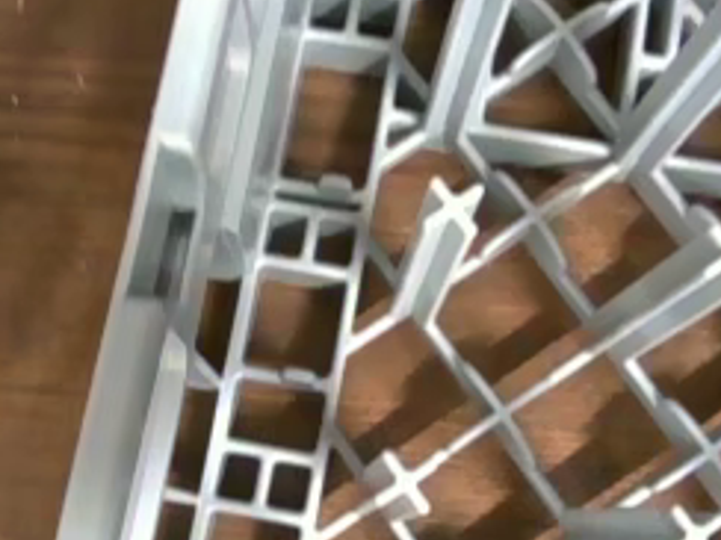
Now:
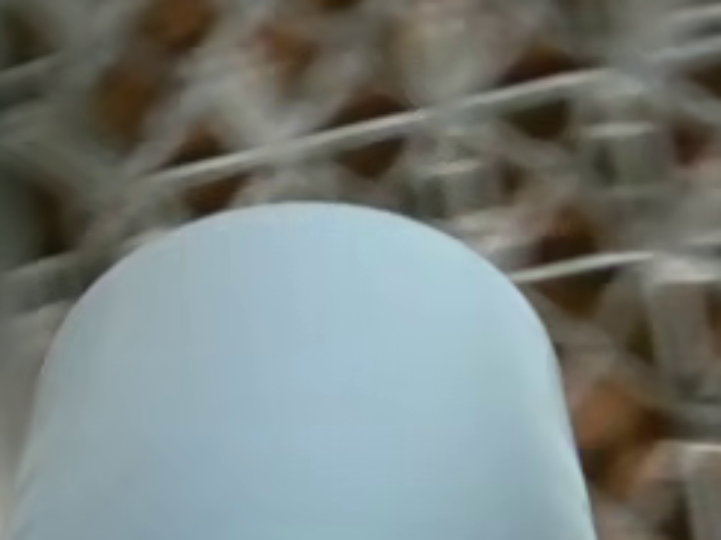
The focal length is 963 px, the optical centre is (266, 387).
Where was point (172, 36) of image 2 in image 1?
out of view
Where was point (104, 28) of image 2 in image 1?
out of view
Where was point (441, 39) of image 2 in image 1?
out of view
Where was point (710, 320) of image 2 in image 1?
out of view
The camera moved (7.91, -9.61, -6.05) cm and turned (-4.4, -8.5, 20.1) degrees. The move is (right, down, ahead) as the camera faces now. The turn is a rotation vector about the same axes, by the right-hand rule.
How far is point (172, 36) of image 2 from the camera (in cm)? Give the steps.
Match in image 1: out of view, so can't triangulate
Depth ~ 31.6 cm
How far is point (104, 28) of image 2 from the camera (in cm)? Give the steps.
Match in image 1: out of view, so can't triangulate
Depth ~ 32.1 cm
